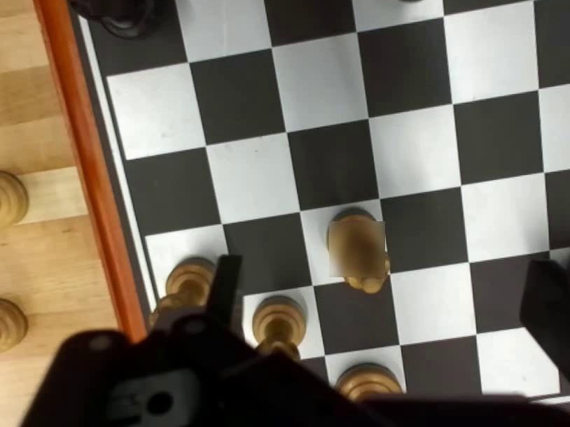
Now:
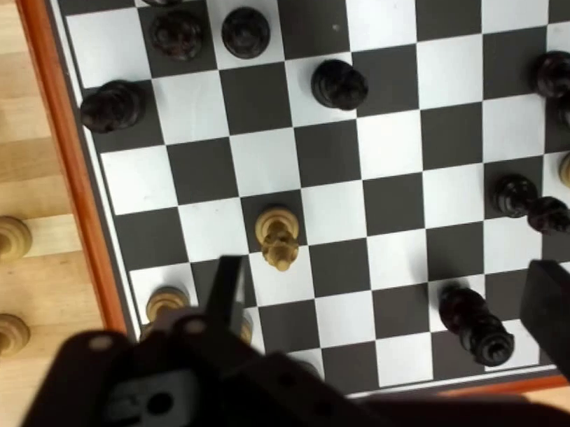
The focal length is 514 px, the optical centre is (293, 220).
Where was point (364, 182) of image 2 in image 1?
[456, 107]
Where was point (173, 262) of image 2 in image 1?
[201, 224]
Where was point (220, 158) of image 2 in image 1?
[261, 79]
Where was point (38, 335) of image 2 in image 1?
[37, 327]
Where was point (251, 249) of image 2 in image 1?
[302, 205]
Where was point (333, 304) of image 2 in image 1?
[416, 283]
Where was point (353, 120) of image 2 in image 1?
[439, 20]
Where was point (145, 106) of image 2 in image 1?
[162, 10]
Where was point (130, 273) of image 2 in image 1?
[146, 238]
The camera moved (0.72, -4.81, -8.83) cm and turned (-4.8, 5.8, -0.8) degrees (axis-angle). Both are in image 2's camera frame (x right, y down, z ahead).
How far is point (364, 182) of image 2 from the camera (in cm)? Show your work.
Match in image 1: (456, 107)
Lens distortion: small
With the camera's turn undone = (456, 107) rotated by (4.8, -5.8, 0.8) degrees = (405, 67)
Disparity in y = 67 − 182 = -115 px
Pixels from centre = 67 − 220 = -153 px
Depth = (focal length × move down − pixels from centre × move ahead) / disparity = (514 × (-4.81) − (-153) × (-8.83)) / (-115) = (-2472.34 − 1350.99) / (-115) = -3823.33 / (-115) = 33.2 cm
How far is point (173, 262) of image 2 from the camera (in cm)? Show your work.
Match in image 1: (201, 224)
Lens distortion: small
With the camera's turn undone = (201, 224) rotated by (4.8, -5.8, 0.8) degrees = (146, 179)
Disparity in y = 179 − 262 = -83 px
Pixels from centre = 179 − 220 = -41 px
Depth = (focal length × move down − pixels from centre × move ahead) / disparity = (514 × (-4.81) − (-41) × (-8.83)) / (-83) = (-2472.34 − 362.03) / (-83) = -2834.37 / (-83) = 34.1 cm
